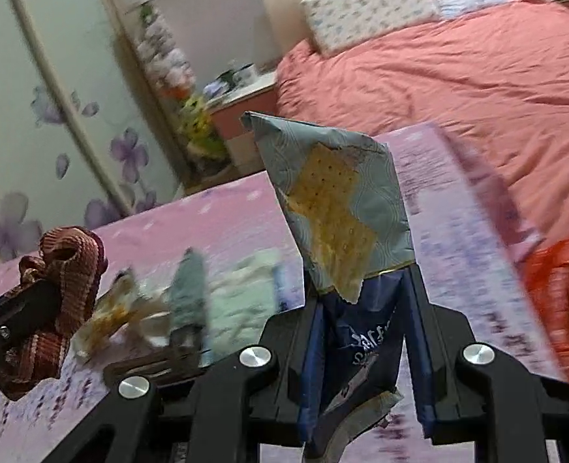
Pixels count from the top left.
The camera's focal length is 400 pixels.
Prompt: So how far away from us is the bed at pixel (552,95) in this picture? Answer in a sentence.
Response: The bed at pixel (552,95) sits about 0.844 m away.

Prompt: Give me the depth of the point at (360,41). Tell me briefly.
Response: 1.773 m, roughly.

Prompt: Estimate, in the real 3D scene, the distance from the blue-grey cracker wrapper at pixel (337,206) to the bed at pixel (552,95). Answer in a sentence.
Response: The distance is about 1.059 m.

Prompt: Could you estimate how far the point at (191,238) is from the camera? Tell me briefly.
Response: Roughly 0.490 m.

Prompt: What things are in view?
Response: Wrappers, a floral sheet, coral-coloured fabric, black gripper parts

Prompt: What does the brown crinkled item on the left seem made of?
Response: Thin, shiny plastic film

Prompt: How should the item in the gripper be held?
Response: Pinch it firmly but gently, since it is thin and bends easily.

